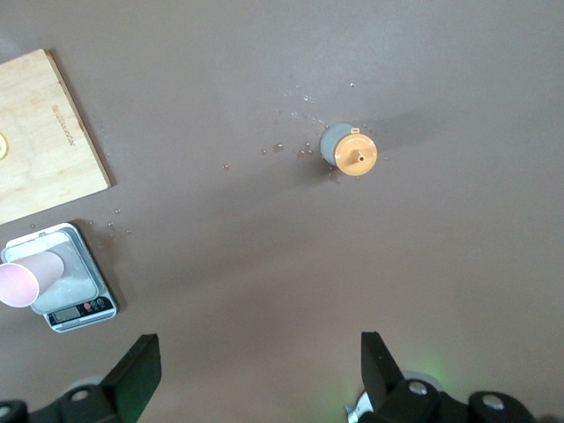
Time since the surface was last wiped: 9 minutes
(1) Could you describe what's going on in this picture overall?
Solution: A plain grey-brown surface is seen from above, with a wooden board and a small digital scale on the left and a small container with an orange-yellow top near the upper middle. A pale pink cup is with the scale, and clear droplets are scattered on the surface. Dark gripper parts reach in from the bottom edge.
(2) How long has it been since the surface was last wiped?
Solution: It has been 9 minutes since the surface was last wiped.
(3) Could you check which is nearer to the camera, the spot at pixel column 170, row 194 or the point at column 352, row 149?
Solution: point at column 352, row 149
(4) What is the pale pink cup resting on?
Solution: The pink cup is resting on the small digital scale.
